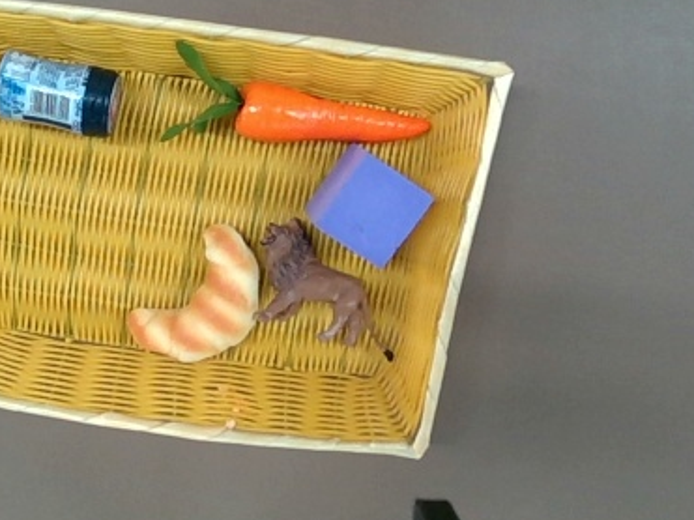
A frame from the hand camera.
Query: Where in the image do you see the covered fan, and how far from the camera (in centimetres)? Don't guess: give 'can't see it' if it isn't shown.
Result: can't see it
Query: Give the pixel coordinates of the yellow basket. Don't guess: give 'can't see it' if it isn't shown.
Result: (45, 251)
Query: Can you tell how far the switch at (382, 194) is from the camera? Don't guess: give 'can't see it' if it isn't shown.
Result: can't see it
